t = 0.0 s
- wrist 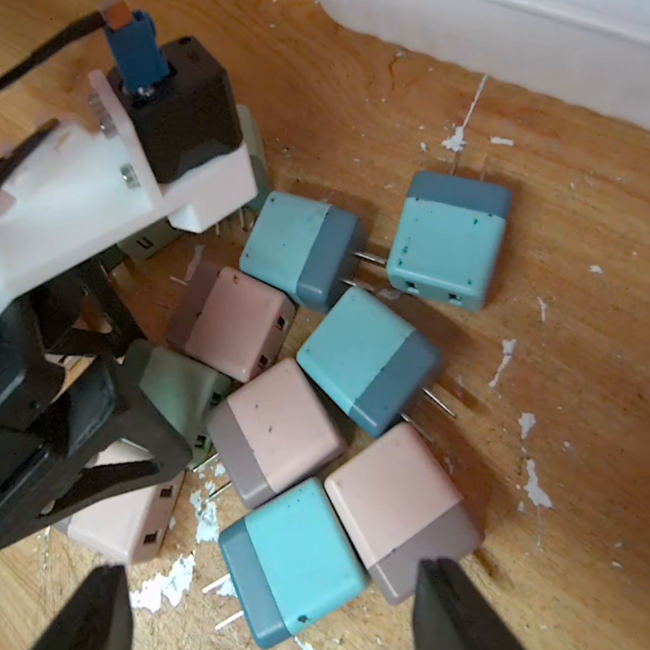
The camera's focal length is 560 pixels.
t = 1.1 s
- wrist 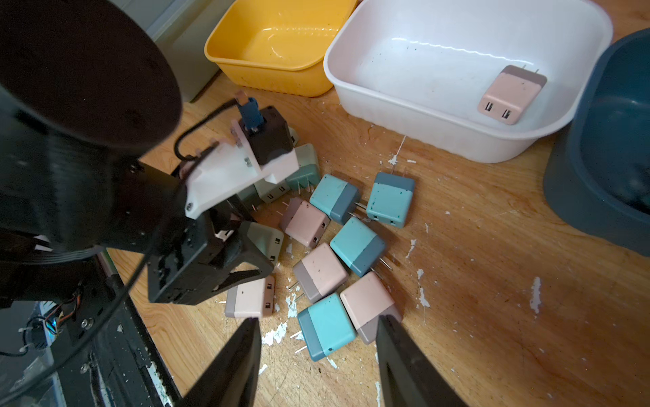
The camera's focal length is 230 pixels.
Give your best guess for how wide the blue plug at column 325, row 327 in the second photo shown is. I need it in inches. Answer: 1.8 inches.
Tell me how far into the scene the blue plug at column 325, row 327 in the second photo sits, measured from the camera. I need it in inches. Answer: 8.2 inches.
